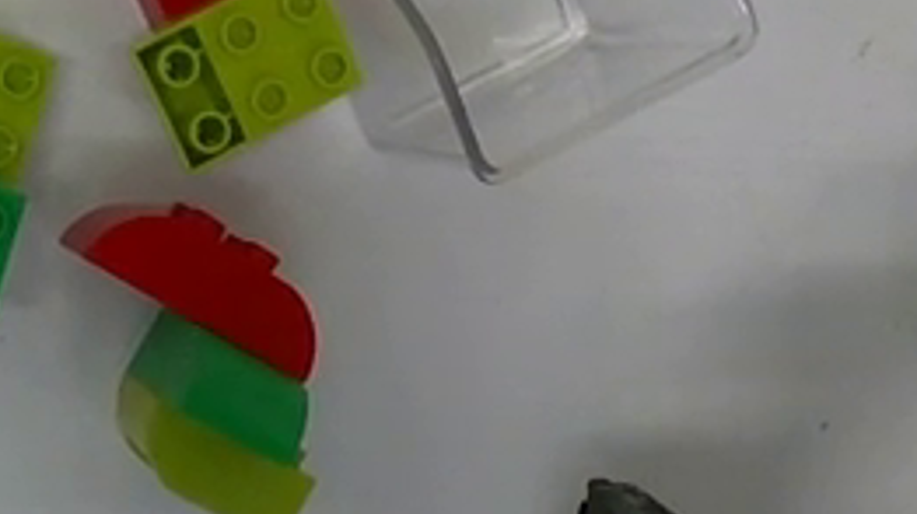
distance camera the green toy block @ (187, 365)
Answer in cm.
32.2
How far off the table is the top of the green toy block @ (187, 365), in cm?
4.2
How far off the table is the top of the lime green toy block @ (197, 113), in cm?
4.1
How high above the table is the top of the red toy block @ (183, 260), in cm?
3.2
